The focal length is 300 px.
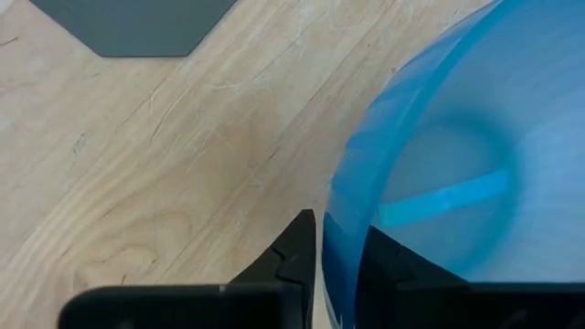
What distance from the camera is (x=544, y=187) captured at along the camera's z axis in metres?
0.149

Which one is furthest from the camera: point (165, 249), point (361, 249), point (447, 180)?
point (447, 180)

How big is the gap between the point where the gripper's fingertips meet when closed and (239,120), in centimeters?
5.2

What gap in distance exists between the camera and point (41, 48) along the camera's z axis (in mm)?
100

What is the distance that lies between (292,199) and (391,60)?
0.256ft

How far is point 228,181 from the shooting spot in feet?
0.410

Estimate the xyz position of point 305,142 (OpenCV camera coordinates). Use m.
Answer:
(0.005, -0.011, 0.131)

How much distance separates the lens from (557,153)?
5.59 inches

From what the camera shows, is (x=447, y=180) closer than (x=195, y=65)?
No

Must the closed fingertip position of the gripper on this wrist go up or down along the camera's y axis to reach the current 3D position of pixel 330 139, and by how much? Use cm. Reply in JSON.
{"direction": "up", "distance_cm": 3.2}

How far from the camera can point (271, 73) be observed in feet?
0.399

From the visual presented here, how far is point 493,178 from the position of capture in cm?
14.9

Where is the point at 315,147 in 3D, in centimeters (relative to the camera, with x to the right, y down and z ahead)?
(0.9, -0.9, 13.3)

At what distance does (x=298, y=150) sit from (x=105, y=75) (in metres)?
0.079

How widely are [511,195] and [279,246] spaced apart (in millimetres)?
139

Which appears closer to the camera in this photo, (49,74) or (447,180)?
(49,74)

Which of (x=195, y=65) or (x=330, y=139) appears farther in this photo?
(x=330, y=139)

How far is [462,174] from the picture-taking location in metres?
0.145

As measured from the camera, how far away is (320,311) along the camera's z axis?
0.149m

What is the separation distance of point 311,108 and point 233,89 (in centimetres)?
3.4

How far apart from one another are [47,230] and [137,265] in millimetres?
35

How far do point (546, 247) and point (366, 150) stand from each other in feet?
0.455

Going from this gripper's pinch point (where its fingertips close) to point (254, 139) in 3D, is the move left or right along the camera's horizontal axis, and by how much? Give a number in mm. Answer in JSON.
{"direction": "left", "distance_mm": 27}

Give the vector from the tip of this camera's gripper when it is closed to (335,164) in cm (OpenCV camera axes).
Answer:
(0.9, -2.0, 2.7)

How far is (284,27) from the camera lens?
0.120 metres

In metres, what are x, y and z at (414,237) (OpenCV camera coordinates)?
(0.059, 0.034, 0.145)

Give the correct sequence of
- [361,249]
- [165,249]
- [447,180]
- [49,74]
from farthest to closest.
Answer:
[447,180]
[165,249]
[49,74]
[361,249]
